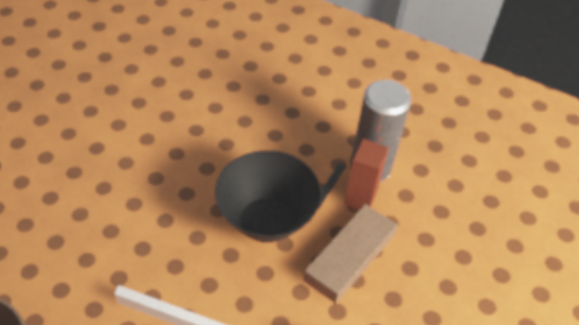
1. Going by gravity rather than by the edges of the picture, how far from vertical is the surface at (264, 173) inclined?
27 degrees
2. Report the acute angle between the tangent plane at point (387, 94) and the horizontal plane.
0 degrees
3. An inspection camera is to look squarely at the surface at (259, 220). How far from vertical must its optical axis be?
0 degrees
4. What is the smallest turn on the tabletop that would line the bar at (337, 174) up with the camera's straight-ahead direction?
24 degrees
